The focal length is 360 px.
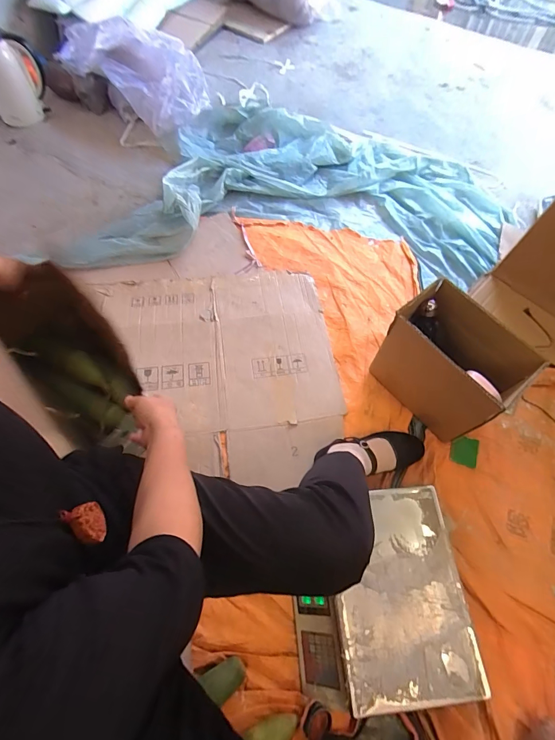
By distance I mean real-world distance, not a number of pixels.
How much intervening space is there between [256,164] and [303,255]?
0.445 m

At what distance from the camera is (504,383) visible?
0.770 meters

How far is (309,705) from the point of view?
60.5 centimetres

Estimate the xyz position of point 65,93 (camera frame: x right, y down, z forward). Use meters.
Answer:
(-0.885, -1.153, 1.480)

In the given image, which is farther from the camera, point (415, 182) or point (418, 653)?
point (415, 182)

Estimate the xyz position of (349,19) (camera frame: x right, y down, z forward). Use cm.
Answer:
(41.3, -200.7, 203.7)

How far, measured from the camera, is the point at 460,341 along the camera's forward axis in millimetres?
809

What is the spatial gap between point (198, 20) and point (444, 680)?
267.3 cm

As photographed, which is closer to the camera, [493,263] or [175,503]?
[175,503]

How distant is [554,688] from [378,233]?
3.896ft

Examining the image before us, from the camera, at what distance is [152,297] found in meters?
1.016

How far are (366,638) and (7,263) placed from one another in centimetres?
87.9

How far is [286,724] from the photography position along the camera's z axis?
0.597 m

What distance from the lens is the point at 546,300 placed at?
1.003 meters

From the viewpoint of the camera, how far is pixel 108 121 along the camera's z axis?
1.478m

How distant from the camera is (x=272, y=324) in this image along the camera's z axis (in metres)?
0.999

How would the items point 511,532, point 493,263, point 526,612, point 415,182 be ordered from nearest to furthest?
point 526,612 → point 511,532 → point 493,263 → point 415,182

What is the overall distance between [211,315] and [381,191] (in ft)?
2.595

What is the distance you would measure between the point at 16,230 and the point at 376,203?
1210 mm

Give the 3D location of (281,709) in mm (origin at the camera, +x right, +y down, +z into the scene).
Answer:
(7, 602, 630)

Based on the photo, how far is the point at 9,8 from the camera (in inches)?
56.36

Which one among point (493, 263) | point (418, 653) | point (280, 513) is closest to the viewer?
point (280, 513)

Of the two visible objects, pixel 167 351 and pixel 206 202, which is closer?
pixel 167 351
